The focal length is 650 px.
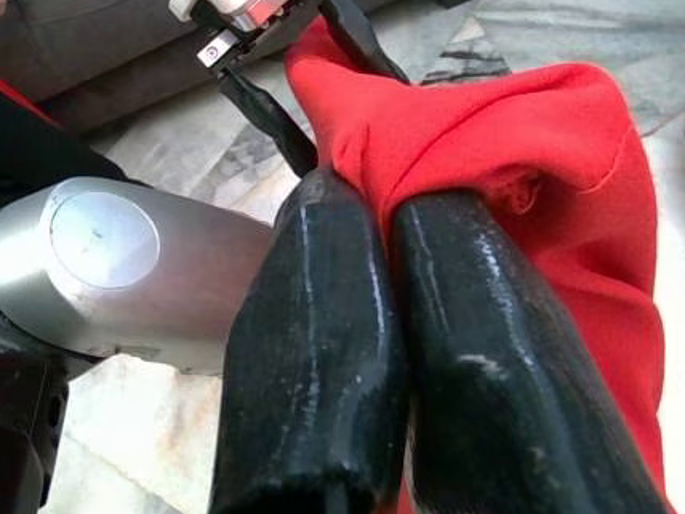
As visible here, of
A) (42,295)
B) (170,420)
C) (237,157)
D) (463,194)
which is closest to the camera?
(463,194)

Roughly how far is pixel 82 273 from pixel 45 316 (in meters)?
0.024

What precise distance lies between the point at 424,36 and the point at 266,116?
3.088 ft

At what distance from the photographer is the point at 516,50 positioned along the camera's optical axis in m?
1.091

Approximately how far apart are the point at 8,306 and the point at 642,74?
98.3 centimetres

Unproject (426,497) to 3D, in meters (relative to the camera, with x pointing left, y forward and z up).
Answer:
(-0.009, 0.073, -0.026)

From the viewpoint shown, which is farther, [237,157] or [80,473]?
[237,157]

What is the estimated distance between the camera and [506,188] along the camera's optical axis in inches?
3.03

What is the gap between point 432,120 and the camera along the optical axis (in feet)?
0.252

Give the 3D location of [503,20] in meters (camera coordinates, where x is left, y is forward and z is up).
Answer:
(-0.285, 1.134, 0.422)

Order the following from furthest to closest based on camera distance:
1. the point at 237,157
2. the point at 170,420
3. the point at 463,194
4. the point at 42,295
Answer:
the point at 237,157 > the point at 170,420 > the point at 42,295 > the point at 463,194

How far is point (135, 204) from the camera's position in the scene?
0.990ft

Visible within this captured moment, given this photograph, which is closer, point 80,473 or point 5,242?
point 5,242

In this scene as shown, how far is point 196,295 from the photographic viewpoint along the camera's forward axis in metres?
0.308

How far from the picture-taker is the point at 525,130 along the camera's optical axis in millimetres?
77

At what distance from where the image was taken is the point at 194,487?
903 millimetres

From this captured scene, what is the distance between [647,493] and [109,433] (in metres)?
1.022

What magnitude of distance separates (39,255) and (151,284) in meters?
0.050

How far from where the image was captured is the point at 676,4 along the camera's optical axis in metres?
1.034

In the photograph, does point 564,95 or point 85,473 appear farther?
point 85,473

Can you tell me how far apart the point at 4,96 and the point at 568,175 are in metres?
0.988

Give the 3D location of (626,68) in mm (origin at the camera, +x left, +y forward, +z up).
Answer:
(-438, 1003, 294)

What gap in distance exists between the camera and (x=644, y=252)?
0.348 feet
